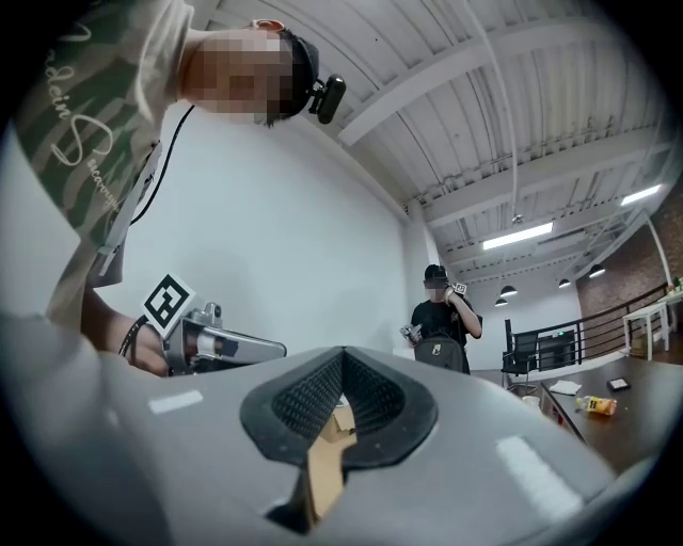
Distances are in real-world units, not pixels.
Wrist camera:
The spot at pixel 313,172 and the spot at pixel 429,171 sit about 1.49 meters from each other.
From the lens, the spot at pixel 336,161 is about 1.30 meters away.
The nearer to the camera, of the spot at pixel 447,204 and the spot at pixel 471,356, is the spot at pixel 447,204.
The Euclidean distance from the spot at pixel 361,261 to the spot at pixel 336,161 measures 0.95 meters.
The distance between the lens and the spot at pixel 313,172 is 1.04 meters.
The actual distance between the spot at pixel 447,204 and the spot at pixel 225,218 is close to 2.41 meters.
